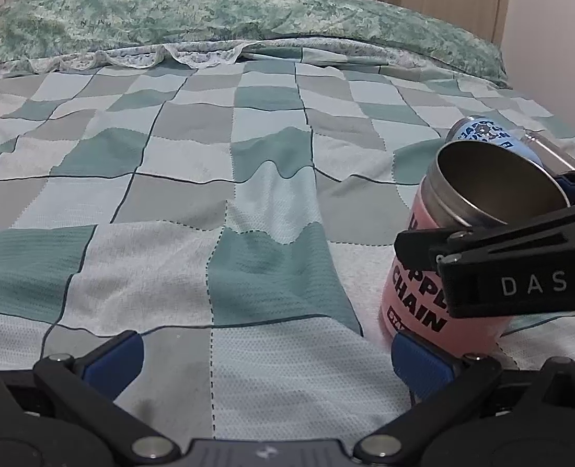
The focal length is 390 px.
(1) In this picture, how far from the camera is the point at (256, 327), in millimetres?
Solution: Roughly 205 mm.
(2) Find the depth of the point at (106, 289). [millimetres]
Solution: Roughly 220 mm.
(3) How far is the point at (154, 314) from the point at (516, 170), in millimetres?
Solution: Approximately 218 mm.
